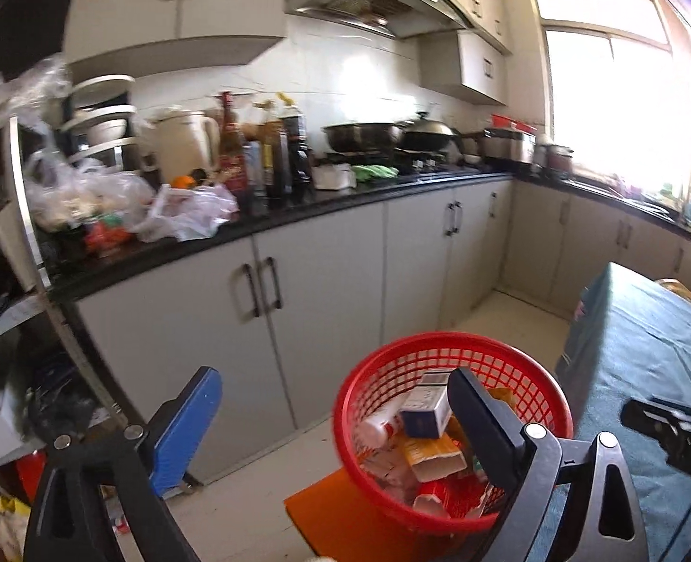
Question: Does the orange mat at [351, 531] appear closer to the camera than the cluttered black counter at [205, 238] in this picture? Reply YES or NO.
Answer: YES

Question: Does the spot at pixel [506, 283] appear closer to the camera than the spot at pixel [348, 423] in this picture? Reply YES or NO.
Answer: NO

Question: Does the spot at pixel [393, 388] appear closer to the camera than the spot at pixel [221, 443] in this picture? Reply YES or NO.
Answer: YES

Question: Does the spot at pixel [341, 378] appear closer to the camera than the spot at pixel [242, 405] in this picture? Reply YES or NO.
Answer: NO

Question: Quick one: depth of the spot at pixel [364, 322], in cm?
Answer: 91.2cm

